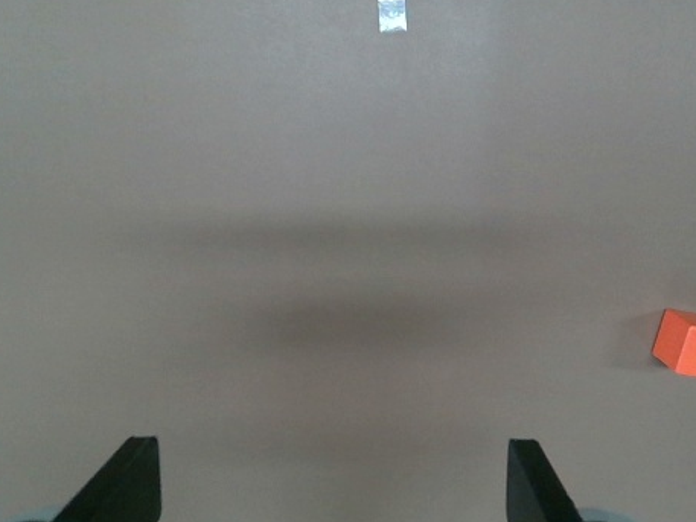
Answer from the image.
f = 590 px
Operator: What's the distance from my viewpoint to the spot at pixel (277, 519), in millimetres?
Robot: 649
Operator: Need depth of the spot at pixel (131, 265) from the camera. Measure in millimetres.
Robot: 579
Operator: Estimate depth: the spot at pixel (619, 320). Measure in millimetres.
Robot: 583
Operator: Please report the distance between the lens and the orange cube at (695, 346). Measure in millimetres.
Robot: 535
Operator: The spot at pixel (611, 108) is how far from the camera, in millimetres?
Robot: 530
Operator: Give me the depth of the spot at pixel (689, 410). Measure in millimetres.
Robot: 607
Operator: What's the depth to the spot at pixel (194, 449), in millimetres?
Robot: 629
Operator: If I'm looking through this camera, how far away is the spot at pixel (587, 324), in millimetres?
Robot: 585
